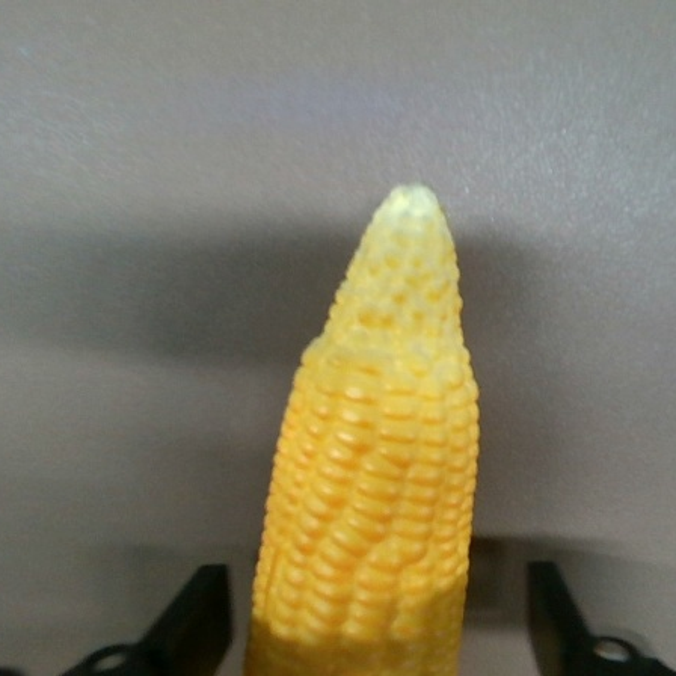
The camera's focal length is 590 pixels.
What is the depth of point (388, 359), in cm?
10.8
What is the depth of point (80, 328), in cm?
14.2
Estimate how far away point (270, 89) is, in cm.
12.9
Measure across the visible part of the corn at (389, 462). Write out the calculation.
Physical size ≈ 4.0 cm
Opposite edges: (276, 448), (475, 473)
Size in pixels = √((475 - 276)² + (473 - 448)²) = 201 px
